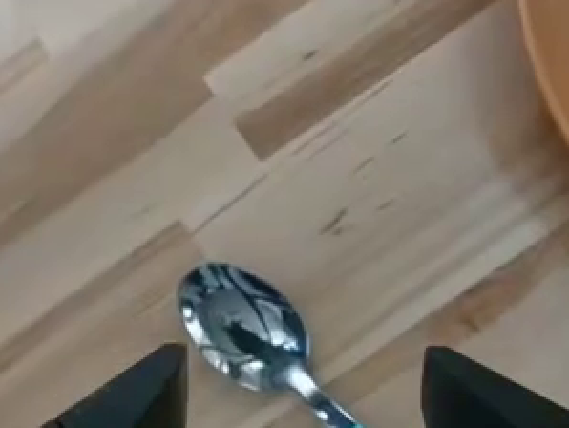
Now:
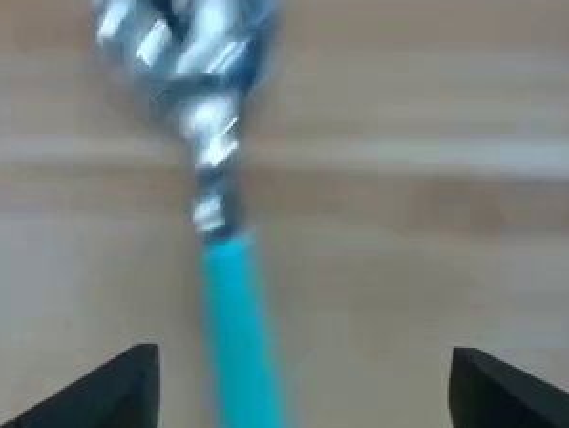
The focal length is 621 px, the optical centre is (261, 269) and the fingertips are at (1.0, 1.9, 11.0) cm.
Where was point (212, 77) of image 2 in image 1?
[284, 349]
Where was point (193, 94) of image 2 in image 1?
[280, 361]
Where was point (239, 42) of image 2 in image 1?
[283, 327]
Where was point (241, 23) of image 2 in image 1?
[281, 319]
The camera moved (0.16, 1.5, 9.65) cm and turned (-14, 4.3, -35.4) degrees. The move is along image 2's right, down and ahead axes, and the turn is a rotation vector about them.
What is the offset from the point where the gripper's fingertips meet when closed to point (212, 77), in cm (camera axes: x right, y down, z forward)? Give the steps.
Match in image 1: (284, 349)
Lens distortion: small
Corrected for the turn = (284, 349) rotated by (14, -4.3, 35.4) degrees = (235, 190)
Shift in y = 190 − 77 = 113 px
Pixels from centre = 190 − 269 = -79 px
Depth = (focal length × move down − pixels from centre × move ahead) ÷ shift = (621 × 1.5 − (-79) × 9.65) ÷ 113 = (931.5 − (-762.35)) ÷ 113 = 1693.85 ÷ 113 = 15.0 cm
Right of the camera = (x − centre x) × depth ÷ focal length = (212 − 261) × 15.0 ÷ 621 = -1.2 cm
Down from the camera = (y − centre y) × depth ÷ focal length = (77 − 269) × 15.0 ÷ 621 = -4.6 cm
Offset = (right, down, depth) − fingertips = (-1.2, -4.6, 15.0) − (1.0, 1.9, 11.0) = (-2.2, -6.5, 4.0) cm
Would the fingertips close on that exact spot? no
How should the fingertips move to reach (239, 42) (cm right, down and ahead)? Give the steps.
Match in image 1: (283, 327)
Lens distortion: small
Corrected for the turn = (283, 327) rotated by (14, -4.3, 35.4) degrees = (247, 172)
Shift in y = 172 − 42 = 130 px
Pixels from centre = 172 − 269 = -97 px
Depth = (focal length × move down − pixels from centre × move ahead) ÷ shift = (621 × 1.5 − (-97) × 9.65) ÷ 130 = (931.5 − (-936.05)) ÷ 130 = 1867.55 ÷ 130 = 14.4 cm
Right of the camera = (x − centre x) × depth ÷ focal length = (239 − 261) × 14.4 ÷ 621 = -0.5 cm
Down from the camera = (y − centre y) × depth ÷ focal length = (42 − 269) × 14.4 ÷ 621 = -5.3 cm
Offset = (right, down, depth) − fingertips = (-0.5, -5.3, 14.4) − (1.0, 1.9, 11.0) = (-1.5, -7.2, 3.4) cm
Would the fingertips close on that exact spot? no
